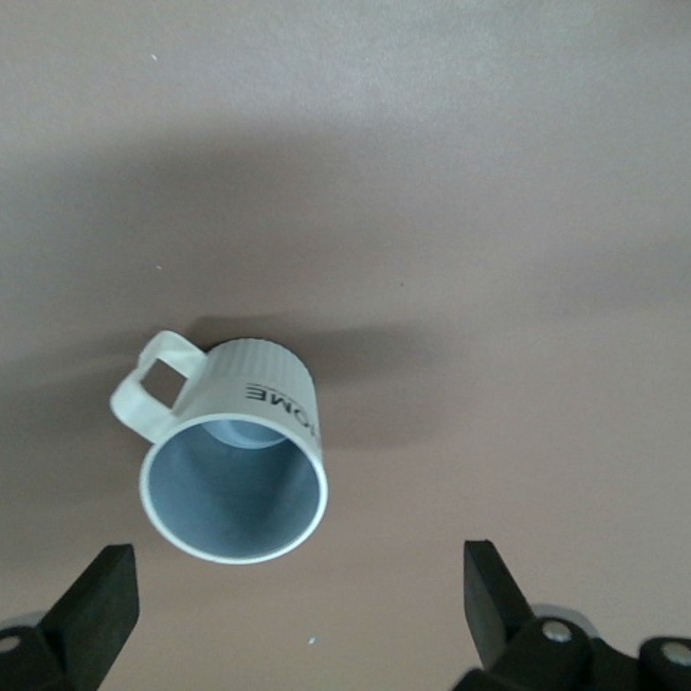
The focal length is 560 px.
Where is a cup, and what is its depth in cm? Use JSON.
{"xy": [235, 490], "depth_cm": 31.5}
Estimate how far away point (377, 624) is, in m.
0.419
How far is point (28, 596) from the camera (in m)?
0.392
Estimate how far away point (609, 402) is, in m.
0.353
